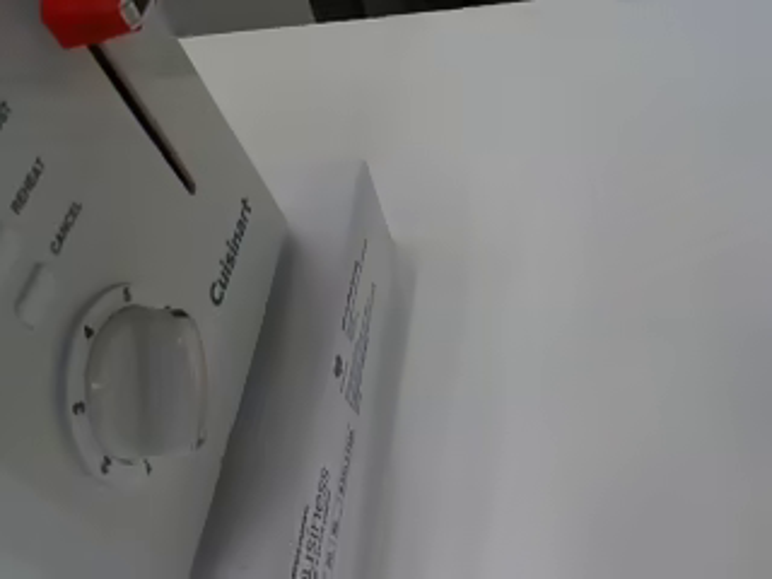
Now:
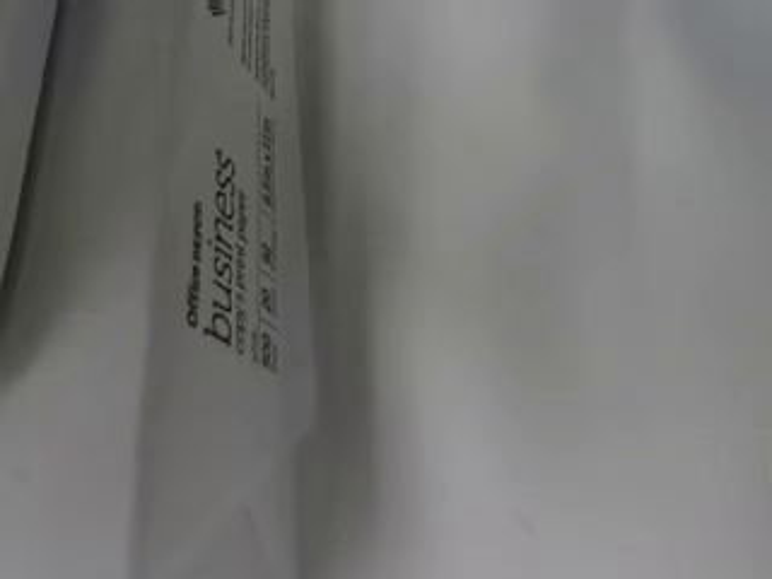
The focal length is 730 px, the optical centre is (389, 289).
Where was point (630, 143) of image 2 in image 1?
[567, 472]
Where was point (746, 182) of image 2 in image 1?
[629, 513]
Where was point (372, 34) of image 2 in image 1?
[420, 358]
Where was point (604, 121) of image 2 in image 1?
[553, 453]
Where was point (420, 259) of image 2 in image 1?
[430, 520]
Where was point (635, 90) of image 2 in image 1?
[574, 437]
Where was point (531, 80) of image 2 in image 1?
[514, 415]
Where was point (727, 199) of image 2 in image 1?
[617, 522]
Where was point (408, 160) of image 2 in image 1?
[432, 450]
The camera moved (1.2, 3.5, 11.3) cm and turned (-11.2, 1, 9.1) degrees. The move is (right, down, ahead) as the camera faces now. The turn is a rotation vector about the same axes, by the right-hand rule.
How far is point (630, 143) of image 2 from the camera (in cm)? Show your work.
In image 1: (567, 472)
Lens distortion: small
Corrected for the turn = (567, 472) rotated by (11.2, -1, -9.1) degrees = (564, 298)
Parallax in y = 298 - 143 = 155 px
Pixels from centre = 298 - 289 = 9 px
Depth = (focal length * move down - pixels from centre * move ahead) / parallax = (730 * 3.5 - 9 * 11.3) / 155 = (2555 - 101.7) / 155 = 2453.3 / 155 = 15.8 cm
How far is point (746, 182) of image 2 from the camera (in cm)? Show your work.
In image 1: (629, 513)
Lens distortion: small
Corrected for the turn = (629, 513) rotated by (11.2, -1, -9.1) degrees = (627, 326)
Parallax in y = 326 - 182 = 144 px
Pixels from centre = 326 - 289 = 37 px
Depth = (focal length * move down - pixels from centre * move ahead) / parallax = (730 * 3.5 - 37 * 11.3) / 144 = (2555 - 418.1) / 144 = 2136.9 / 144 = 14.8 cm
